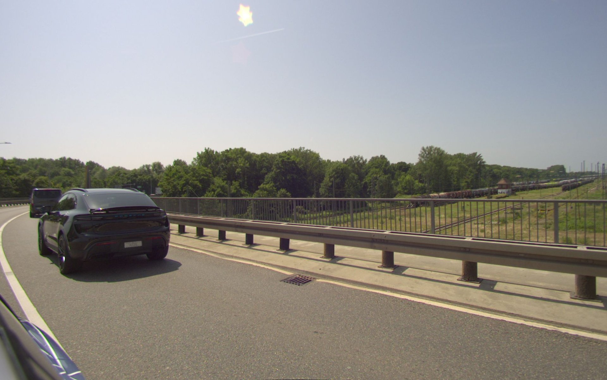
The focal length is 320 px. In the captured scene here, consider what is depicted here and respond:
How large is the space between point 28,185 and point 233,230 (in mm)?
78048

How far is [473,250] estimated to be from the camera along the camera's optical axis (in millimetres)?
44404

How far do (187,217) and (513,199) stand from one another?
21.7ft

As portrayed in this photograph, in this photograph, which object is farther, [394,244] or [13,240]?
[394,244]

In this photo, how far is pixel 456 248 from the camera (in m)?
46.6

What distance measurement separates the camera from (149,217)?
5.44 m

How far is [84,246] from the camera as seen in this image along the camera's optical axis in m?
8.34

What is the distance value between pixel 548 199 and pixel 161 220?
736 cm

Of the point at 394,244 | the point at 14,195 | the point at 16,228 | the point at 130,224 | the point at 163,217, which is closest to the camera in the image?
the point at 130,224

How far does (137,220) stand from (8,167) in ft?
268

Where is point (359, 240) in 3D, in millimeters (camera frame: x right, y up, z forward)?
(10479, -8713, 54735)

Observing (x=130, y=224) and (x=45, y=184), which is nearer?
(x=130, y=224)

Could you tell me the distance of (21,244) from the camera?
10085 millimetres

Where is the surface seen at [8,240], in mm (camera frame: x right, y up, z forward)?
(-10056, -1741, 10904)

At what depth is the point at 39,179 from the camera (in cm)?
6575

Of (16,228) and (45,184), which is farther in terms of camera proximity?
(45,184)

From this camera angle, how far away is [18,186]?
6304 cm

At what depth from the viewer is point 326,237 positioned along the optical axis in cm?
6011

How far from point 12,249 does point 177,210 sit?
6877 millimetres

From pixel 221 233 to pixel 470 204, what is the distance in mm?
6508

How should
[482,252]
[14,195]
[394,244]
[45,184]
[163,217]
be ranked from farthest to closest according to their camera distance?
[45,184]
[14,195]
[394,244]
[482,252]
[163,217]

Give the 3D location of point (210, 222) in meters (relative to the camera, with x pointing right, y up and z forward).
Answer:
(-2.48, -0.91, 8.90)

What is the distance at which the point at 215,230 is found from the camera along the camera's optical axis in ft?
28.7
